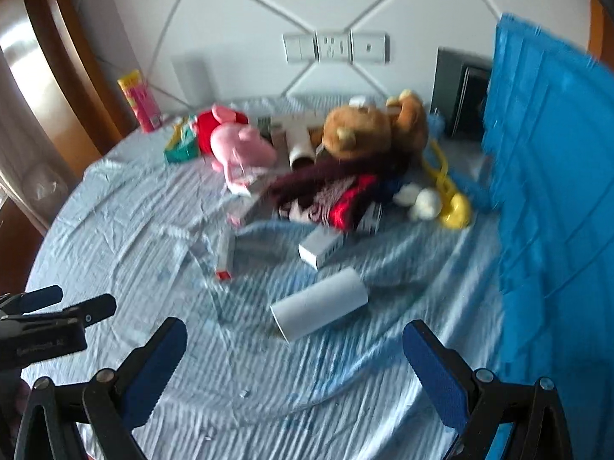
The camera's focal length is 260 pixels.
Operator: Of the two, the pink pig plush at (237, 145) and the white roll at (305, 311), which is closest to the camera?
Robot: Should be the white roll.
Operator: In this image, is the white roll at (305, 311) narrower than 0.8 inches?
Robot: No.
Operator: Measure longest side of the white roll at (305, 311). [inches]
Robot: 4.0 inches, roughly.
